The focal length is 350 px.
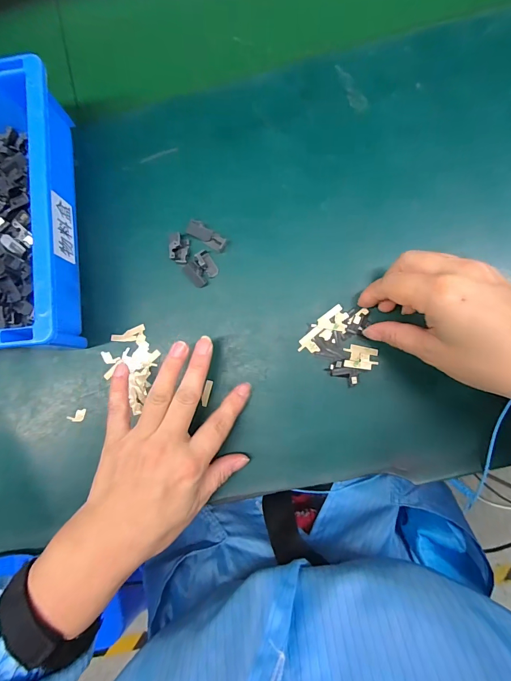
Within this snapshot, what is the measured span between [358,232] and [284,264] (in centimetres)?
6.6

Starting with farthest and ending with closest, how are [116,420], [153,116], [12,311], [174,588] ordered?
[174,588] > [153,116] > [12,311] > [116,420]

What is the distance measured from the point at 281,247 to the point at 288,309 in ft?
0.171

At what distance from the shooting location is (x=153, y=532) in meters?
0.226

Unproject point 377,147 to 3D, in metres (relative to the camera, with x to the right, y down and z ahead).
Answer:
(0.101, -0.159, 0.292)

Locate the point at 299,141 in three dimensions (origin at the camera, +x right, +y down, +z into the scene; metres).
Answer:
(0.037, -0.167, 0.297)

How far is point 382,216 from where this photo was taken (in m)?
0.287

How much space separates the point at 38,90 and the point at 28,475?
11.96 inches

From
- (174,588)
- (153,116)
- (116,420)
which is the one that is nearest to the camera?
(116,420)

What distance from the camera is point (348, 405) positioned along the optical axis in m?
0.284

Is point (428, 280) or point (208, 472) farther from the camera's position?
point (208, 472)

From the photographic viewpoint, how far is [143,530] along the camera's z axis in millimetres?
224

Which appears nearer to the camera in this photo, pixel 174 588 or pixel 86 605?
pixel 86 605

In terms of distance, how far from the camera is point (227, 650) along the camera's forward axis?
195 mm

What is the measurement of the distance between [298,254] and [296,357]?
85 millimetres

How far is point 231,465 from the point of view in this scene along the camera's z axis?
271mm

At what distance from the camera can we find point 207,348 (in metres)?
0.263

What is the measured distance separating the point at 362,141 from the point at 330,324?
155 mm

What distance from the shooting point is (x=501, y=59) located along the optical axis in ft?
0.935

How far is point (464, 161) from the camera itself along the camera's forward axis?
288 millimetres

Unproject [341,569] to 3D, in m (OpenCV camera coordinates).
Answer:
(0.056, 0.151, 0.226)

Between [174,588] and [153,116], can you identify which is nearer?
[153,116]

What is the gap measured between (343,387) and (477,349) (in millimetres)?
108
